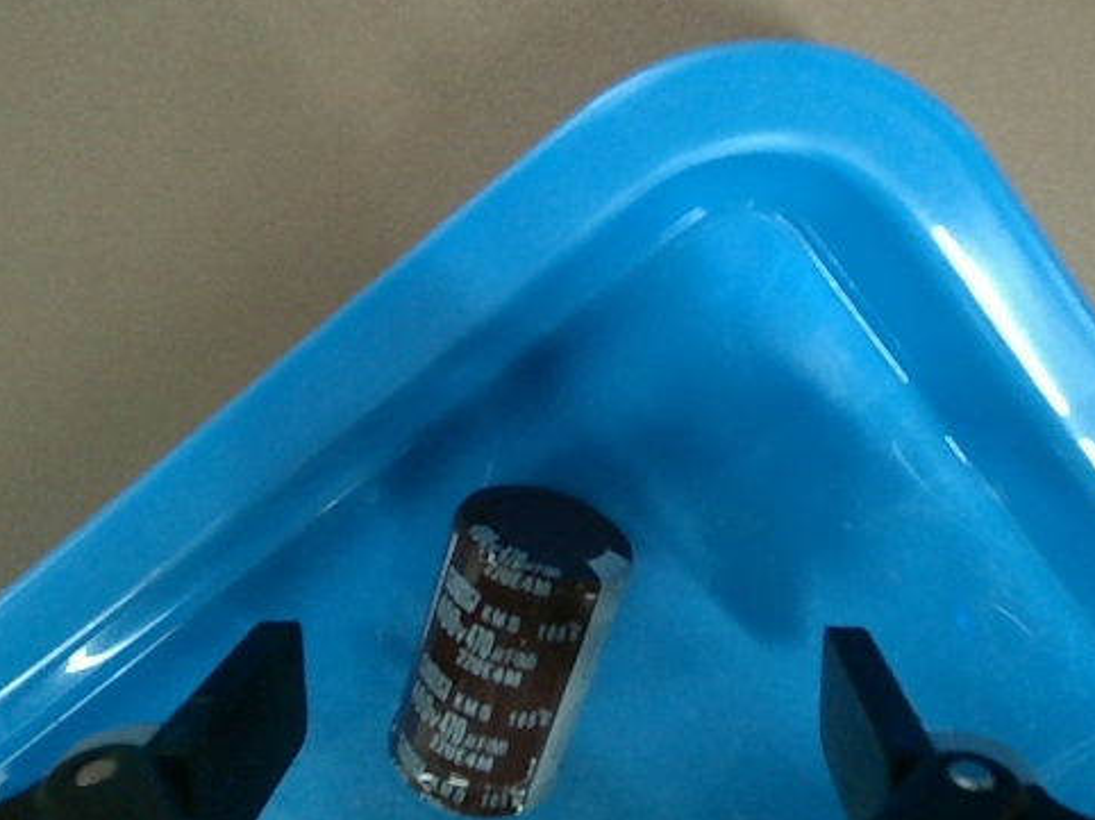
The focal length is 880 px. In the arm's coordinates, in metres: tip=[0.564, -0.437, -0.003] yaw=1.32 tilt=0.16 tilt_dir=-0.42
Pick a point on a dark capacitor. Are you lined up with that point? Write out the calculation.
Dark capacitor: at (505, 653)
Going straight down, the gripper lands at: (563, 674)
Gap right in the picture: about -0.005 m
Gap up in the picture: about 0.023 m
Picture right, in the arm's axes = (cos(yaw), sin(yaw)) = (cos(1.32), sin(1.32)) = (0.248, 0.969)
Picture up, in the arm's axes = (-sin(yaw), cos(yaw)) = (-0.969, 0.248)
Move = gap right * picture right + gap up * picture up = -0.005 * (0.248, 0.969) + 0.023 * (-0.969, 0.248) = (-0.024, 0.001) m
Goal = tip + move = (0.564, -0.437) + (-0.024, 0.001) = (0.540, -0.436) m
Distance to move = sqrt((-0.024)^2 + 0.001^2) = 0.024 m
Lined up (within 0.02 m)? 0.024 >= 0.02, so no
